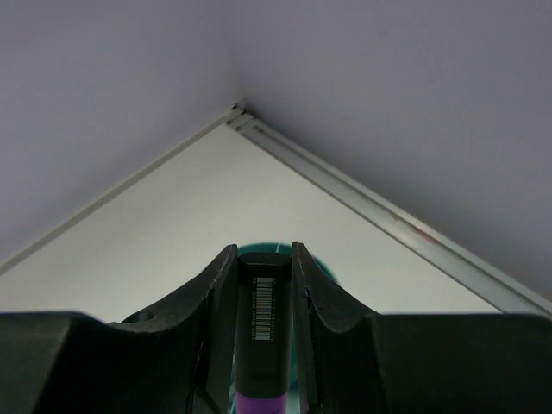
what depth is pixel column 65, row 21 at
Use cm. 41 cm
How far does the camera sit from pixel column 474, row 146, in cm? 32 cm
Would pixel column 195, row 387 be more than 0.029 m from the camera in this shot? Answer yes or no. yes
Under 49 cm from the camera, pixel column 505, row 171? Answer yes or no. yes
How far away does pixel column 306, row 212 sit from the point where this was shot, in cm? 45 cm
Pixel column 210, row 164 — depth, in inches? 21 in
